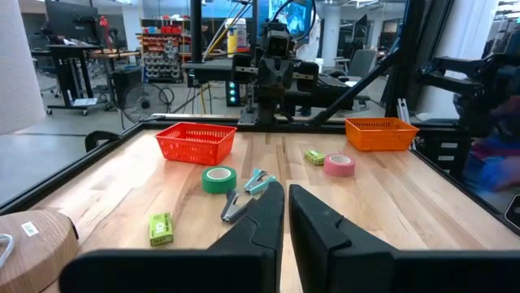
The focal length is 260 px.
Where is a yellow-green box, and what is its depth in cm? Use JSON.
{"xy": [161, 228], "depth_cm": 34.2}
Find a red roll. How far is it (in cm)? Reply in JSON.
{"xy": [340, 163], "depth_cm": 51.2}
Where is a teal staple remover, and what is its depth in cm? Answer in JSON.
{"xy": [255, 186], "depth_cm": 45.1}
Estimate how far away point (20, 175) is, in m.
1.88
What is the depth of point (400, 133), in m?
0.63
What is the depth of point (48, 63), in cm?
328.9
